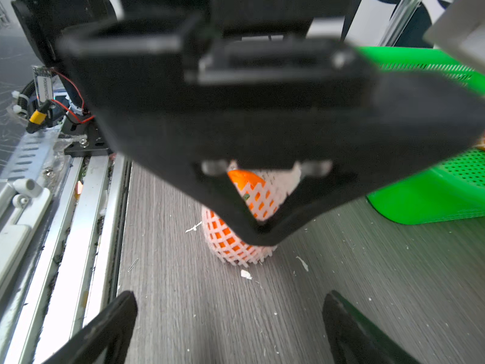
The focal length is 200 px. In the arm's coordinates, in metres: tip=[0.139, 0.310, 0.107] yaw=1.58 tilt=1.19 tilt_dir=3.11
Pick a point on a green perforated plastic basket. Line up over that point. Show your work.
Green perforated plastic basket: at (459, 190)
Spot straight below the gripper: (223, 332)
Gap right in the picture ≈ 0.172 m
Gap up in the picture ≈ 0.074 m
Picture right, in the arm's axes = (cos(yaw), sin(yaw)) = (cos(1.58), sin(1.58)) = (-0.009, 1.000)
Picture up, in the arm's axes = (-sin(yaw), cos(yaw)) = (-1.000, -0.009)
Move = gap right × picture right + gap up × picture up = 0.172 × (-0.009, 1.000) + 0.074 × (-1.000, -0.009) = (-0.076, 0.171) m
Target = tip + move = (0.139, 0.310) + (-0.076, 0.171) = (0.063, 0.481) m
Distance to move = √((-0.076)² + 0.171²) = 0.187 m
Already lined up (within 0.02 m)? 0.187 ≥ 0.02, so no
